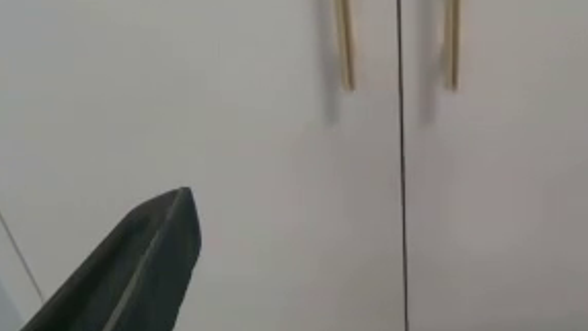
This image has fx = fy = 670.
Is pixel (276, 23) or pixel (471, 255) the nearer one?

Pixel (276, 23)

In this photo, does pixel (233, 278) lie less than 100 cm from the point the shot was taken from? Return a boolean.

True

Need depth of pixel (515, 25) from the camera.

50.0 cm

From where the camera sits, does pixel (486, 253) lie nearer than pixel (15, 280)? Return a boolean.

True

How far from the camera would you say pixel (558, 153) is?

55.8 cm

